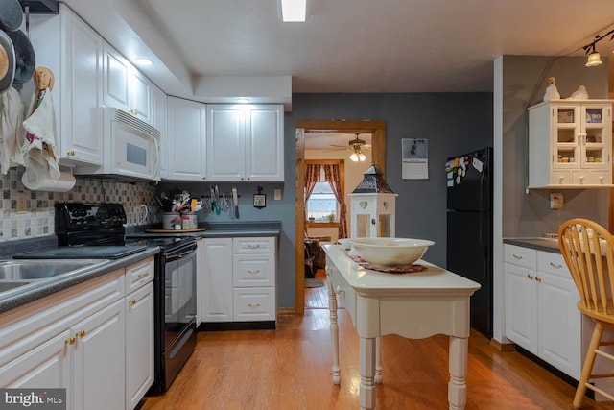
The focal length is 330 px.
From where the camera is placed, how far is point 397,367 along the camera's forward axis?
2.37 metres

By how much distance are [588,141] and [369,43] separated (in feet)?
5.93

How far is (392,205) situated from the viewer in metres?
1.92

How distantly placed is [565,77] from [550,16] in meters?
0.80

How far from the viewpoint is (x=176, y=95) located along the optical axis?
3.07m

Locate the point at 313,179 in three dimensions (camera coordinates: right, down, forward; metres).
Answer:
(0.13, -0.55, 7.09)

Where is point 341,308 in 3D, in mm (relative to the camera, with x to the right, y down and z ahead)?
(372, 1131, 3633)

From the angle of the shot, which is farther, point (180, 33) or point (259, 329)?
point (259, 329)

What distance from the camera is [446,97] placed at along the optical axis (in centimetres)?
361

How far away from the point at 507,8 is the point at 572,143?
111cm

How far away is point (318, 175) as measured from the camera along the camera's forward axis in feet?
23.3

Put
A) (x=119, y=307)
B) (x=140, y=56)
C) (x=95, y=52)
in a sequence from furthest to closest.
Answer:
(x=140, y=56) > (x=95, y=52) > (x=119, y=307)

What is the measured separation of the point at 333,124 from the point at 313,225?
3594 mm

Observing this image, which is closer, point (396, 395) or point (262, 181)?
point (396, 395)

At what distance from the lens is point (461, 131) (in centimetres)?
360

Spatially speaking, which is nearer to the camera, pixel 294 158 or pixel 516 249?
pixel 516 249

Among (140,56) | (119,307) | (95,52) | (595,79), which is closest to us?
(119,307)

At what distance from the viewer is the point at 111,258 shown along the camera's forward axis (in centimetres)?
156

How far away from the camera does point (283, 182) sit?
140 inches

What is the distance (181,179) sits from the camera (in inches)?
123

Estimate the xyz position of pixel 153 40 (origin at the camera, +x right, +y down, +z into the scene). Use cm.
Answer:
(-102, -108, 220)

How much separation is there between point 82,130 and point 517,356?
328 centimetres

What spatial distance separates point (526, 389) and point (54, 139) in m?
2.98
